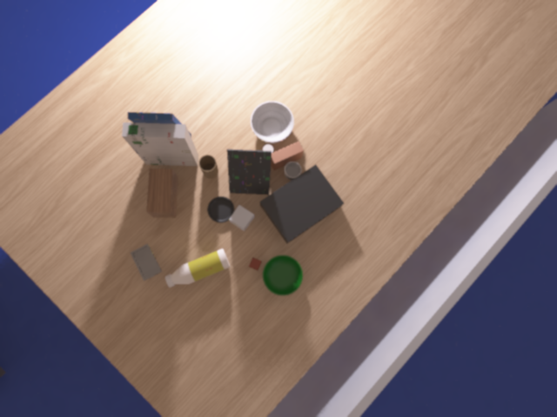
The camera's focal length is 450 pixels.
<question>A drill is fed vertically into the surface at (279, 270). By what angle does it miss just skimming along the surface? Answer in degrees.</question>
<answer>89°</answer>
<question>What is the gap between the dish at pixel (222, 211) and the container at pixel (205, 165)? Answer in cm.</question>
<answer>5cm</answer>
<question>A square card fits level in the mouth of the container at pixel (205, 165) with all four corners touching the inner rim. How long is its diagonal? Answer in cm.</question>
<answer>4cm</answer>
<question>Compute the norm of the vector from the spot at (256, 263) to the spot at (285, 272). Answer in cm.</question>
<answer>8cm</answer>
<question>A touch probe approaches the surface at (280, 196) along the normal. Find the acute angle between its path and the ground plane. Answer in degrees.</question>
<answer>90°</answer>
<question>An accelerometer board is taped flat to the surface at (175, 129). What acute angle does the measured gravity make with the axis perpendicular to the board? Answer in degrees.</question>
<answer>0°</answer>
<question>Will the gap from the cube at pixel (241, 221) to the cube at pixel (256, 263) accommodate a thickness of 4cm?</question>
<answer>yep</answer>
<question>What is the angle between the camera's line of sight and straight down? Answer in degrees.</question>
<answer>11°</answer>
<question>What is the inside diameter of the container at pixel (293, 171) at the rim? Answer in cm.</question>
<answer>4cm</answer>
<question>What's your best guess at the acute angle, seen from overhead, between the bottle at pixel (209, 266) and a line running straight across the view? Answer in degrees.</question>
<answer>23°</answer>
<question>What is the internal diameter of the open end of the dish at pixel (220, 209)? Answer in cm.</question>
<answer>6cm</answer>
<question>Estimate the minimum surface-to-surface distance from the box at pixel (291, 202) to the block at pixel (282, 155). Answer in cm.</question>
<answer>4cm</answer>
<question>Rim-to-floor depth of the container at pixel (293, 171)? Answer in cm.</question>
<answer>3cm</answer>
